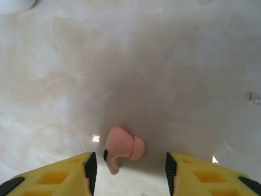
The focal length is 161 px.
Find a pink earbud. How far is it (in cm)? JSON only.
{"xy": [121, 151], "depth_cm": 9.1}
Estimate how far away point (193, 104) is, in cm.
8.6
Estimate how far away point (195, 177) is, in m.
0.06
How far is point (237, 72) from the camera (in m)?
0.08
